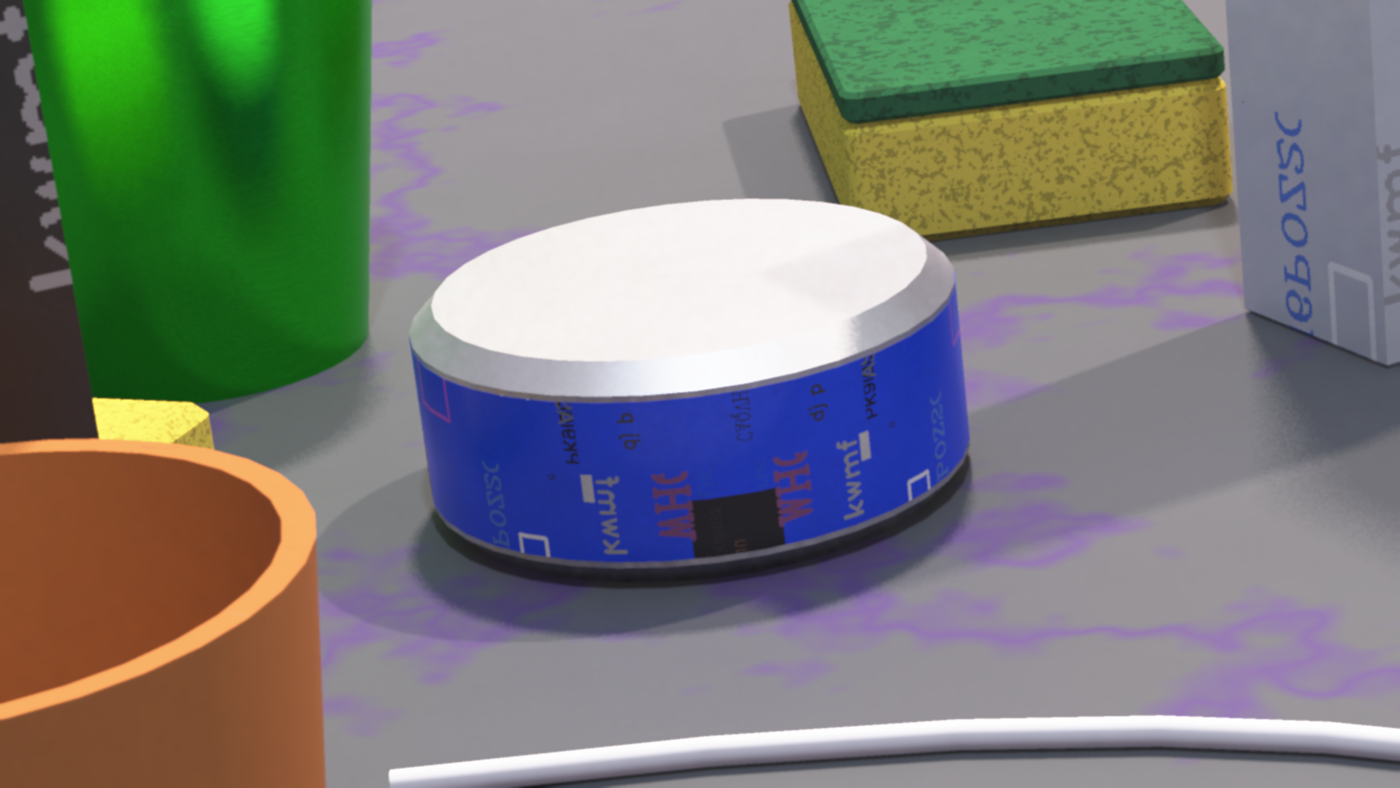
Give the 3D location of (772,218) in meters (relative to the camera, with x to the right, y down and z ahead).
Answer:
(0.012, -0.028, 0.592)

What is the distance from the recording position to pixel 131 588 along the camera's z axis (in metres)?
0.348

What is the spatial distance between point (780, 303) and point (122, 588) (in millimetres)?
215

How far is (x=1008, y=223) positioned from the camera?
0.685m

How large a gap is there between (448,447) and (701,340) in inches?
1.76

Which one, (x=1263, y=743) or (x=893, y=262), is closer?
(x=1263, y=743)

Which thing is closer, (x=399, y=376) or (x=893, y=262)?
(x=893, y=262)

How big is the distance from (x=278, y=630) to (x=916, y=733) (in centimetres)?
18.4

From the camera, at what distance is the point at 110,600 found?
34.9cm

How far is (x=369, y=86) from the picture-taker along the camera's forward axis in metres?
0.653

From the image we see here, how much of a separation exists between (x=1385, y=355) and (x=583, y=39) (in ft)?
1.014

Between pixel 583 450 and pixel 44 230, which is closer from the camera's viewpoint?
pixel 44 230

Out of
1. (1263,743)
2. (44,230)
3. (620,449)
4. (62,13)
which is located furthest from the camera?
(62,13)

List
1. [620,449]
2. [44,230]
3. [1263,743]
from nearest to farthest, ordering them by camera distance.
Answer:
[44,230] < [1263,743] < [620,449]

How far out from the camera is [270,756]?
0.310 metres

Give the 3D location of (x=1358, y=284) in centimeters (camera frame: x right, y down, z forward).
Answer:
(10.7, -1.8, 59.7)

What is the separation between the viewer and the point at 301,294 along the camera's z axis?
64.4 cm

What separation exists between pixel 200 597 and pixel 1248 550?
22.7 cm

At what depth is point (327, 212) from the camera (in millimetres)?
643

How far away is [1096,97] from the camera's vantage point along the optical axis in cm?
67.9

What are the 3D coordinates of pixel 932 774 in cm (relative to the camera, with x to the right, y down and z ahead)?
(3.0, 4.9, 47.5)

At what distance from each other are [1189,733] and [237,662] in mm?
198

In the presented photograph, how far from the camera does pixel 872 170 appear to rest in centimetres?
67.9
